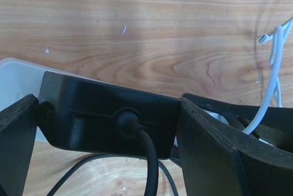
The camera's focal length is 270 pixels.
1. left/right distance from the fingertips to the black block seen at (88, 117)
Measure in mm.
left: 8
